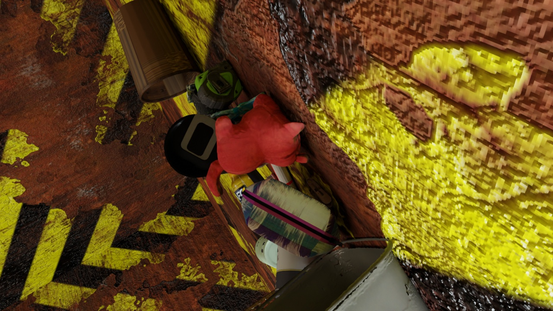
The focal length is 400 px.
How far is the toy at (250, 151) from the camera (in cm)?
46.4
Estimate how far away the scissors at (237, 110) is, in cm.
56.2
